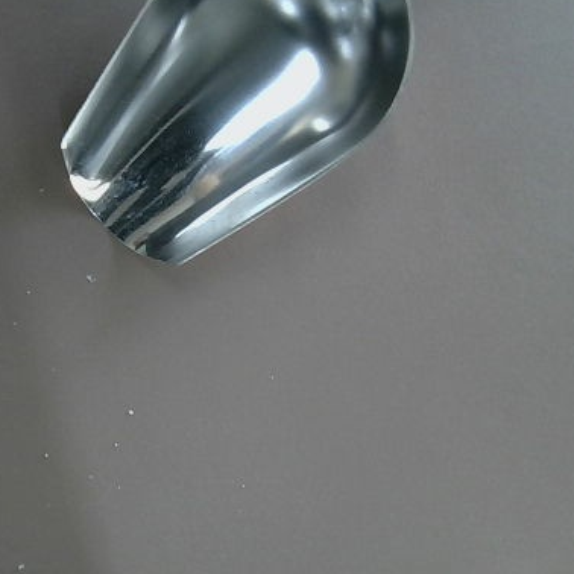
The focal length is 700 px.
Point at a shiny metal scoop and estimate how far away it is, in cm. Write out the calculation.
Position in the image: (255, 67)
Opposite edges: (147, 2), (357, 142)
Apparent size = sqrt((357 - 147)**2 + (142 - 2)**2) = 252 px
Physical size ~ 9.6 cm
Distance from the camera = focal length * physical size / apparent size = 700 * 9.6 / 252 = 26.7 cm
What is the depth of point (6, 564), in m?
0.319
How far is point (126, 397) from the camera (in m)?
0.311
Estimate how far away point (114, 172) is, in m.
0.290
